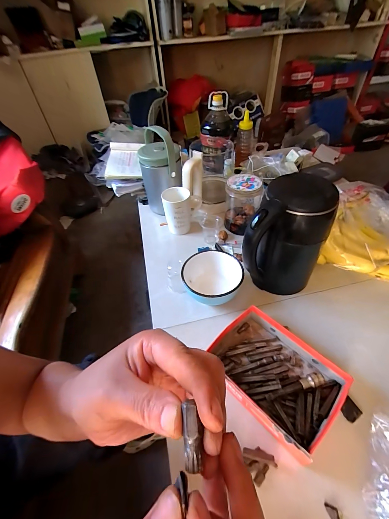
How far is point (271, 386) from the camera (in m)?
0.391
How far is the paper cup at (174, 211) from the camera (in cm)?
72.0
